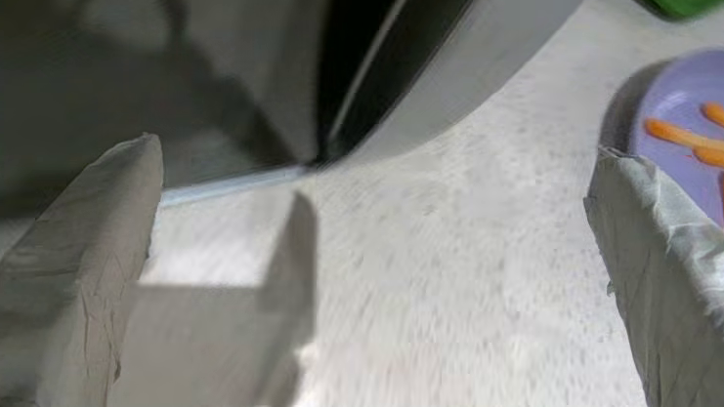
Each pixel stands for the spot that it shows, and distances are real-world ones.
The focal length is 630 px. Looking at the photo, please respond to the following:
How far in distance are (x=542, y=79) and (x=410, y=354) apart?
0.188 m

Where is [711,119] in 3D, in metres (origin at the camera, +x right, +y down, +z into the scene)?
(0.214, -0.052, 0.398)

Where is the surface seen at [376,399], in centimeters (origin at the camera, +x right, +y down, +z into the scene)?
(0.6, 8.9, 28.5)

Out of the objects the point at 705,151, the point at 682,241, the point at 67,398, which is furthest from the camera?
the point at 705,151

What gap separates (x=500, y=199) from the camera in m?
0.343

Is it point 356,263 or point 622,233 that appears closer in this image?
point 622,233

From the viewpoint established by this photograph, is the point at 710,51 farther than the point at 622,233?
Yes

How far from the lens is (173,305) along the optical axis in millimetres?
271

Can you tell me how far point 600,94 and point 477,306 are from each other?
16.4 cm

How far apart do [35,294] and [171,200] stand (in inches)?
8.29

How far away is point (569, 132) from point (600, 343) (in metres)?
0.121

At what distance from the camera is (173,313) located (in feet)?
0.885

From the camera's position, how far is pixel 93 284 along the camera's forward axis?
0.275ft

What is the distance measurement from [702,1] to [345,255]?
31.2 centimetres

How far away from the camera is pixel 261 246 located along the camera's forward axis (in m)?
0.293

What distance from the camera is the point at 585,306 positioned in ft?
1.102

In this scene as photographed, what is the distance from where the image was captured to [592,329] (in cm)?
33.2

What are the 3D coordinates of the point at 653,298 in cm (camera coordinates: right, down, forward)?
(4.5, 1.5, 10.2)

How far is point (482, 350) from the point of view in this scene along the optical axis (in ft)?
1.017

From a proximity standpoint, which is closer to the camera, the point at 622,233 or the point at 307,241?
the point at 622,233

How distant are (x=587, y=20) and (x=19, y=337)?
0.406 metres

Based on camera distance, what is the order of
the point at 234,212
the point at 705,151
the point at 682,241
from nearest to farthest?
the point at 682,241 → the point at 234,212 → the point at 705,151

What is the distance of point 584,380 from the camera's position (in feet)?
1.052
